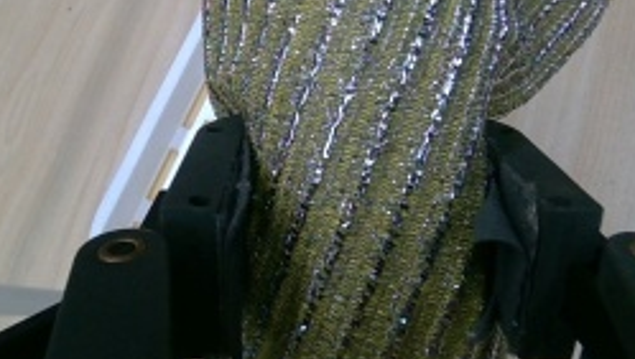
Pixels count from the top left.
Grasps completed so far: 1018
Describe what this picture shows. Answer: A black two-jawed gripper is around a glittery olive and silver striped cloth, with a pale wood-look surface and a white object behind it.
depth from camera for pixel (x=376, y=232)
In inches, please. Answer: 3.2 in.
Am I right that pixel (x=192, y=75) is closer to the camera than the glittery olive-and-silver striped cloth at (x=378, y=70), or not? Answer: No.
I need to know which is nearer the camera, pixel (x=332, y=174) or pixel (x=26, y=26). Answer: Pixel (x=332, y=174).
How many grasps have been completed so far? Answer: So far, 1018 grasps have been completed.
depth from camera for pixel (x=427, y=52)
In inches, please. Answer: 3.2 in.
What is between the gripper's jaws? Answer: A shiny striped cloth
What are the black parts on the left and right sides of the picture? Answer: Gripper jaws
